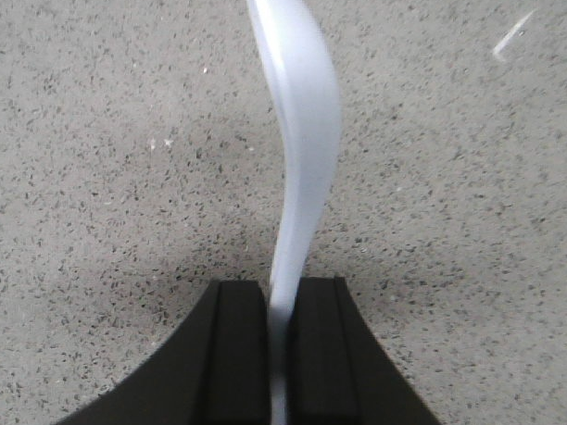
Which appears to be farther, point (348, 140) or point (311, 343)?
point (348, 140)

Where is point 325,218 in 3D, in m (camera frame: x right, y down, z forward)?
(0.022, 0.003, 0.244)

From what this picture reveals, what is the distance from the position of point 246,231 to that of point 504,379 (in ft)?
0.490

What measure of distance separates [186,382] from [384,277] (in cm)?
18.2

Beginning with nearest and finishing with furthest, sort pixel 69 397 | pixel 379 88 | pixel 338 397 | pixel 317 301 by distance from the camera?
pixel 338 397, pixel 317 301, pixel 69 397, pixel 379 88

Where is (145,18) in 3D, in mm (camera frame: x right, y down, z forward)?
(-78, -109, 255)

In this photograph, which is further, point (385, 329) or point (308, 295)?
point (385, 329)

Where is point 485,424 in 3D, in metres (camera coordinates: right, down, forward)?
(0.100, 0.104, 0.232)

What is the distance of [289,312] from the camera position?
0.101 metres

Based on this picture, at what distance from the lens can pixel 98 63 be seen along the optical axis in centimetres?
25.0

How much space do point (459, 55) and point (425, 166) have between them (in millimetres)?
69

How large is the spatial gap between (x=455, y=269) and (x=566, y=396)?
82 mm

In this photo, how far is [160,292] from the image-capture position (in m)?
0.234

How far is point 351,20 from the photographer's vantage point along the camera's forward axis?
0.261 metres

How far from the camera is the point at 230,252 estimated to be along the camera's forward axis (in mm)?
238

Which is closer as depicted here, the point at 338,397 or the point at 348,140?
the point at 338,397

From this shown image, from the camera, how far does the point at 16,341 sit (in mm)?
228

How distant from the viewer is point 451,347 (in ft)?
0.777

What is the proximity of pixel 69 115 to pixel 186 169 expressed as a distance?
0.070 metres

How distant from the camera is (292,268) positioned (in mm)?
102

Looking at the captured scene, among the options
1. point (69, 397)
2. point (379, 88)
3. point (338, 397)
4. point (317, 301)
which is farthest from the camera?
point (379, 88)

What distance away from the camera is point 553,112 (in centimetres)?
25.8

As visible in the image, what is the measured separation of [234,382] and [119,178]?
0.186m
